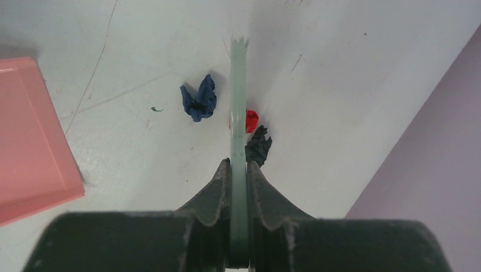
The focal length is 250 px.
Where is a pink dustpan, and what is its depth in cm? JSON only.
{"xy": [41, 181], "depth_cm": 25.5}
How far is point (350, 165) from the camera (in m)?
0.396
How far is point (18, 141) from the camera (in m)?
0.237
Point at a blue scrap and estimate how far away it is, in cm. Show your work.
Location: (199, 107)
Edges: (184, 106), (214, 93)
Size in the image = sqrt((214 - 184)^2 + (106 - 93)^2) = 33 px
Real size: about 3.5 cm
Depth = focal length * real size / size in the image = 250 * 3.5 / 33 = 26.5 cm
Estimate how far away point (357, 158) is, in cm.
39.7
